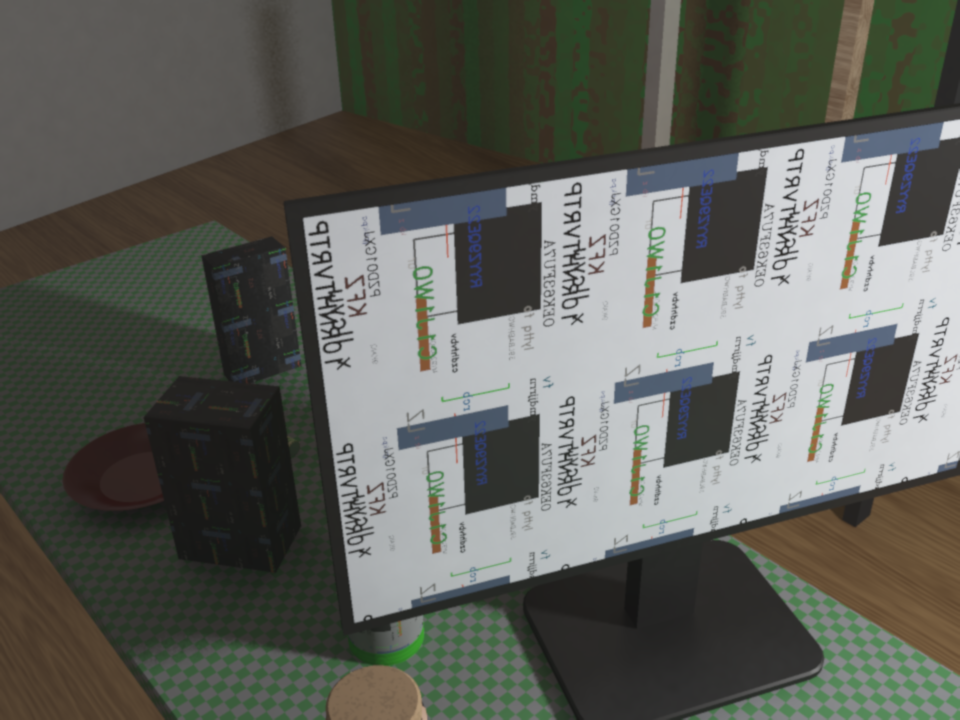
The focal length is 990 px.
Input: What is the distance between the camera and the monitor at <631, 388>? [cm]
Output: 70.2cm
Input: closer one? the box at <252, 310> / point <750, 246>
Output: point <750, 246>
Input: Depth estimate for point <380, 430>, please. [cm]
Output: 65.1cm
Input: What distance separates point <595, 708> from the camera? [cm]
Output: 78.5cm
